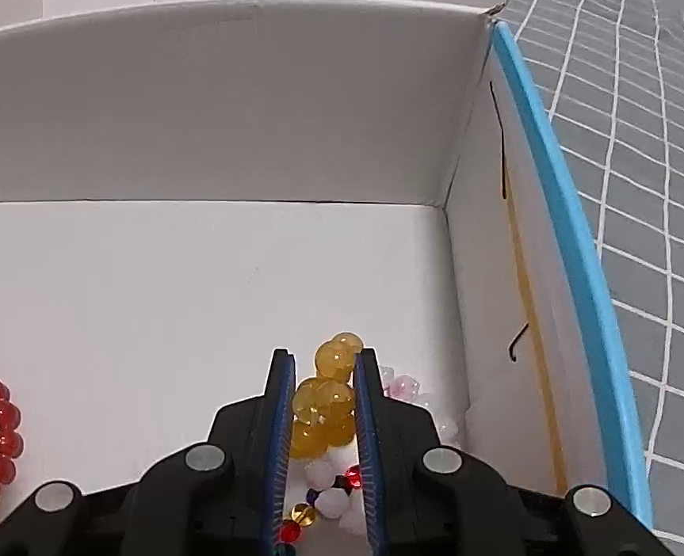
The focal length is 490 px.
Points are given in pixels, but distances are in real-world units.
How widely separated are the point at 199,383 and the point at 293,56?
14.7cm

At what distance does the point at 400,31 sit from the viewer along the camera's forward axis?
0.562 feet

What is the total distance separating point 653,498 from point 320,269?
7.99 inches

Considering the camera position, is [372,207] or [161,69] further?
[372,207]

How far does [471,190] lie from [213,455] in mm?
168

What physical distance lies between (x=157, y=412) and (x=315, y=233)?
0.391 feet

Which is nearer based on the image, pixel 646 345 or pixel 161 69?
pixel 161 69

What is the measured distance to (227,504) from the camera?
7.1cm

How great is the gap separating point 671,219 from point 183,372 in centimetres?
30.9

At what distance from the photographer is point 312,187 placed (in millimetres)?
251

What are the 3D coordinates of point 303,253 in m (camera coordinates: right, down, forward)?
(-0.020, -0.013, 0.246)

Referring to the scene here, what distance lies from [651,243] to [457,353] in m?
0.153

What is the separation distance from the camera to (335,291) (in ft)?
0.771

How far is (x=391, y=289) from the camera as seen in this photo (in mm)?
237

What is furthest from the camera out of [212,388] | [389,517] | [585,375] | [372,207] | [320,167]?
[372,207]

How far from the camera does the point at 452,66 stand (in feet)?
0.604

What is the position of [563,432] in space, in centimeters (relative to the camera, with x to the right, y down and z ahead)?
(5.7, 4.1, 11.3)

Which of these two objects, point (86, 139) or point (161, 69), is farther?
point (86, 139)

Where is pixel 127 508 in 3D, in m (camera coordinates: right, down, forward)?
(-0.035, 0.039, 0.069)

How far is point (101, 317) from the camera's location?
223 millimetres

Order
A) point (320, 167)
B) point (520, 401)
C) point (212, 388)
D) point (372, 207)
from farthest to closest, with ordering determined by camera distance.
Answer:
point (372, 207) → point (320, 167) → point (212, 388) → point (520, 401)

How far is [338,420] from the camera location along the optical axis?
117 millimetres

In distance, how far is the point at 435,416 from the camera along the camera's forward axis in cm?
20.5
